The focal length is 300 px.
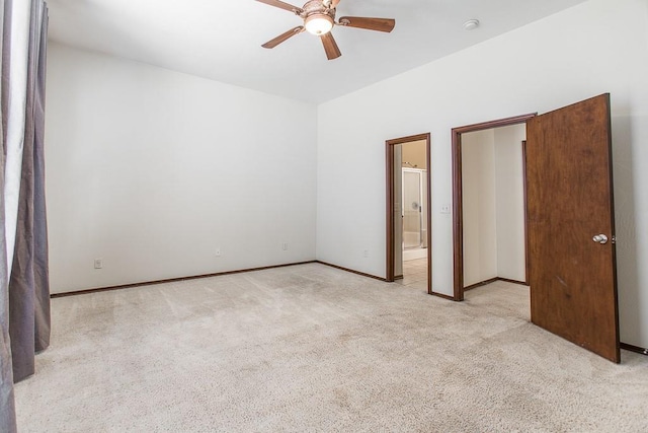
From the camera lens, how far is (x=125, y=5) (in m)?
2.76

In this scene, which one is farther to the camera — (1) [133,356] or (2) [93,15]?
(2) [93,15]

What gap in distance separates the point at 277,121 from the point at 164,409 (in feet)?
14.7

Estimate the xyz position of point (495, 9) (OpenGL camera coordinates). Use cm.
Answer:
(154, 186, -273)

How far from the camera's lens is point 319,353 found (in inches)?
88.1

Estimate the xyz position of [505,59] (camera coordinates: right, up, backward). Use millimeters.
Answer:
(1850, 1597, -3094)

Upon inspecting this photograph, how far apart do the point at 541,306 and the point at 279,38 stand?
10.8ft

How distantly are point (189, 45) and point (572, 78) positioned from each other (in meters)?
3.86

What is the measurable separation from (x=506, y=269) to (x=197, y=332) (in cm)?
416

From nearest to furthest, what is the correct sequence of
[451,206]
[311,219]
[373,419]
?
[373,419] < [451,206] < [311,219]

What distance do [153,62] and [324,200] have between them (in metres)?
3.23

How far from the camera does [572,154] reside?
242cm

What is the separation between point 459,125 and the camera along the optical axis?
348 cm

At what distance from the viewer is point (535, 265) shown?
9.17 feet

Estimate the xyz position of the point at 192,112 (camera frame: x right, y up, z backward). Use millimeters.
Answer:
(-1894, 1506, -4391)

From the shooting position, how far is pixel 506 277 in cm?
441

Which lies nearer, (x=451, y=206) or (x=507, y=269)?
(x=451, y=206)

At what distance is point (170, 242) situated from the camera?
13.9ft

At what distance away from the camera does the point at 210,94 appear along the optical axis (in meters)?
4.53

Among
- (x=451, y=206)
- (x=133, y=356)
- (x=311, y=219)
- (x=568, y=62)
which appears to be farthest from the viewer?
(x=311, y=219)

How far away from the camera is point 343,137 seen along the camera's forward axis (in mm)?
5133

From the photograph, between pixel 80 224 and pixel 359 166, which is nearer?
pixel 80 224

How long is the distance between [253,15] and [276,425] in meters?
3.25
